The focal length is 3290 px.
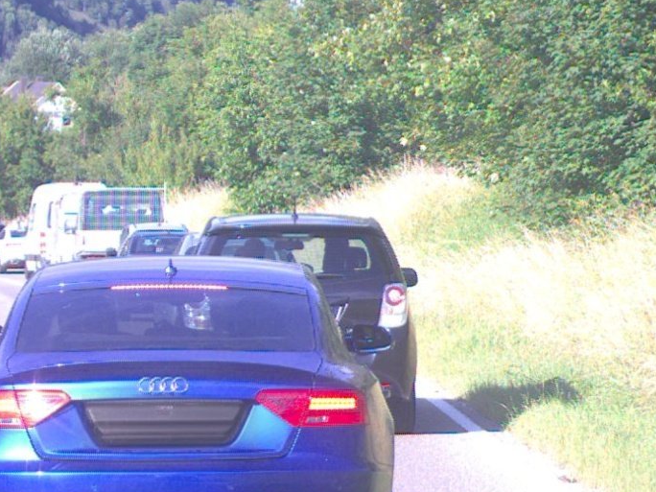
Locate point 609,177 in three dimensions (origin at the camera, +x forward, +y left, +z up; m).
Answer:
(53.79, -4.62, 1.12)

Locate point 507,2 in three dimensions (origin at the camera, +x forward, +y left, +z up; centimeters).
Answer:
(5638, -308, 415)

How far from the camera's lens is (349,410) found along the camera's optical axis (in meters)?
12.5

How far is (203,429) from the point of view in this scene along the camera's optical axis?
12430 mm

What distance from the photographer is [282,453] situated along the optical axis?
1241cm

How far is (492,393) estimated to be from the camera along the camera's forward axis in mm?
29085

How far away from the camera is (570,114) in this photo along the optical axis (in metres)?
53.6

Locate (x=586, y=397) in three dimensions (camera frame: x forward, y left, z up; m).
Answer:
(26.74, -2.11, -1.23)

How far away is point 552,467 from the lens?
2071 cm

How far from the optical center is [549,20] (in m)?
51.0

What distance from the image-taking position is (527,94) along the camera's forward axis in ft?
178

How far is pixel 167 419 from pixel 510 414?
14.5 meters

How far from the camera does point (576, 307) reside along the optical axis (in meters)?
36.8
